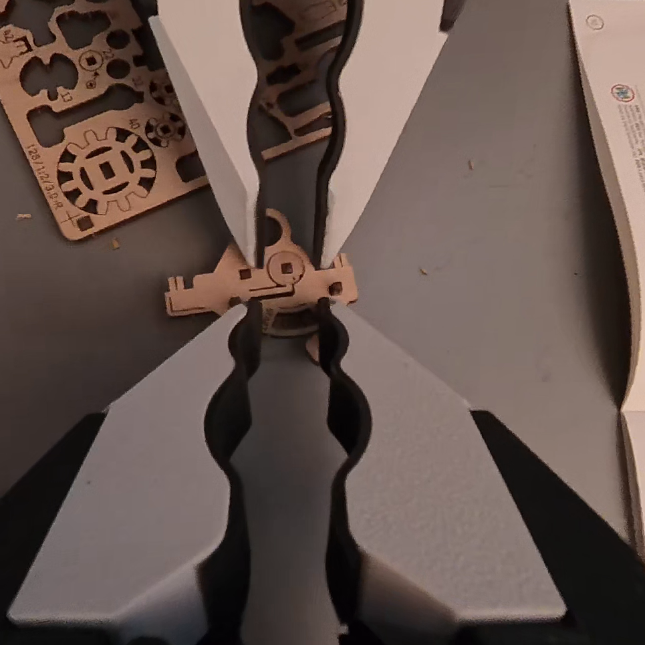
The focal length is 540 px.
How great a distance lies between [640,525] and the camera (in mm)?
161

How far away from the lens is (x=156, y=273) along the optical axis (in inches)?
6.58

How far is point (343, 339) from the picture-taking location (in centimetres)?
12.0

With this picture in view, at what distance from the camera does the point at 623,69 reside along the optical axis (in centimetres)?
20.0

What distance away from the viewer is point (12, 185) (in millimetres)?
169

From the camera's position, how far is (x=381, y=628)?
0.070m

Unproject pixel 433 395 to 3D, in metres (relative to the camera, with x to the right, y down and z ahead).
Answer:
(0.020, 0.014, 0.100)

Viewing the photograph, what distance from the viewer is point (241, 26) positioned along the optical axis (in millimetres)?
125

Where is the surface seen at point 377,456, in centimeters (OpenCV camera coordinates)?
(0.8, 2.2, 8.6)

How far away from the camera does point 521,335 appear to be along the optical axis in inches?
6.88

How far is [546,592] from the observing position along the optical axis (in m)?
0.066
